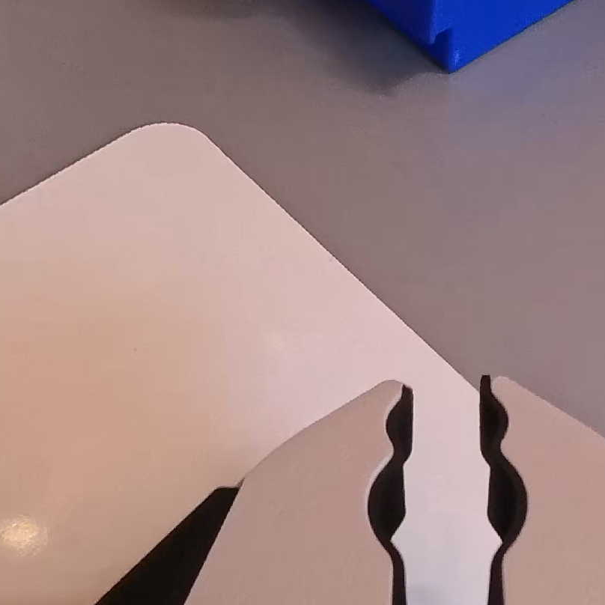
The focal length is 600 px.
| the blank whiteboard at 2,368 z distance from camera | 0.235 m |
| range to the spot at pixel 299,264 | 0.242 m |
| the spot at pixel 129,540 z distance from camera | 0.193 m |
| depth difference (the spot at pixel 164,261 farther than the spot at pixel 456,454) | 0.061 m |
